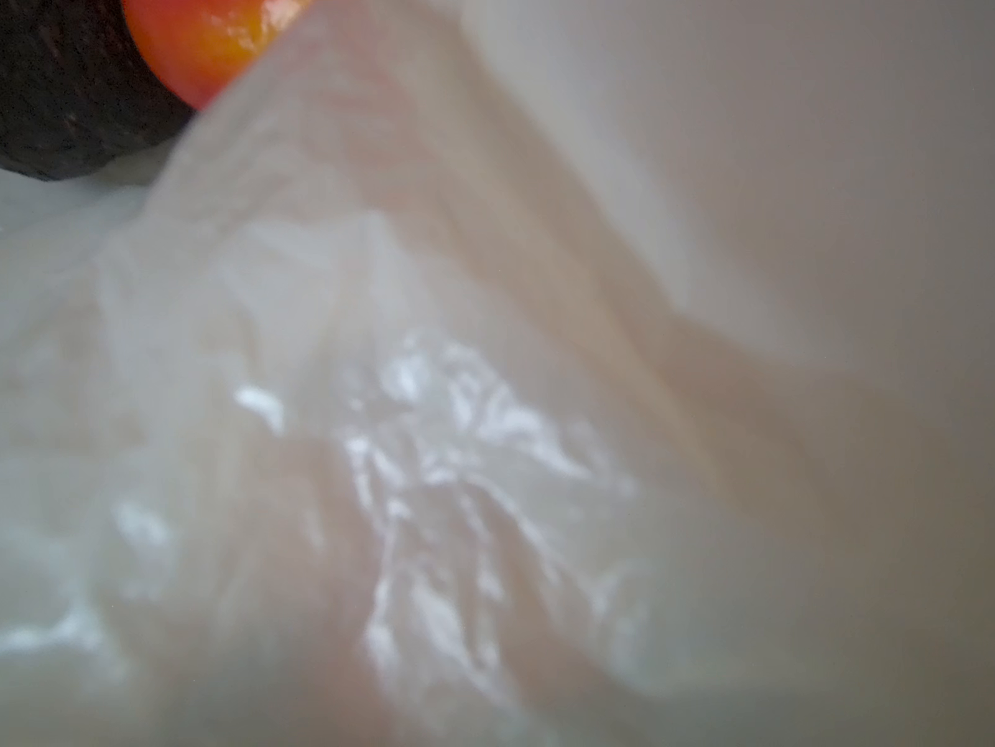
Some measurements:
Question: What is the forward (approach-axis) distance from the jaw tips to the avocado at x=7, y=84? Report lengths in cm.
Answer: about 6.4 centimeters

Question: The avocado at x=7, y=84 is the target. How far do I shift sideways and vertically to align? Report lengths in cm.
Answer: left 11.3 centimeters, up 10.5 centimeters

